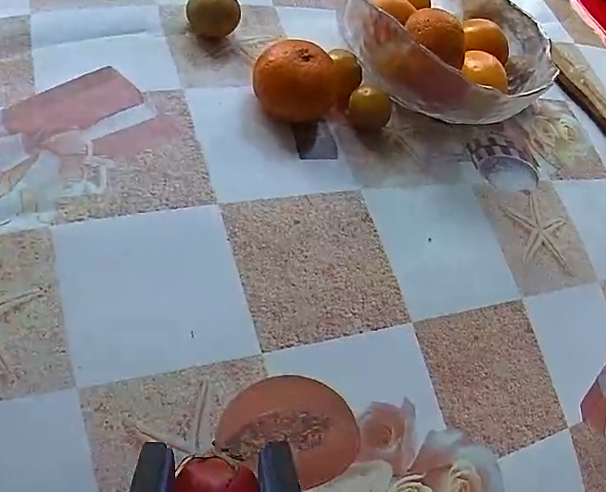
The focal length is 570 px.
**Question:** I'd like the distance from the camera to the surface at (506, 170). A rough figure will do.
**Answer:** around 299 mm

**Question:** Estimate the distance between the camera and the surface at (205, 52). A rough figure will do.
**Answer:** around 269 mm

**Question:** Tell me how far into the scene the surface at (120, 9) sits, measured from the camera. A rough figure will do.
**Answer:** around 267 mm

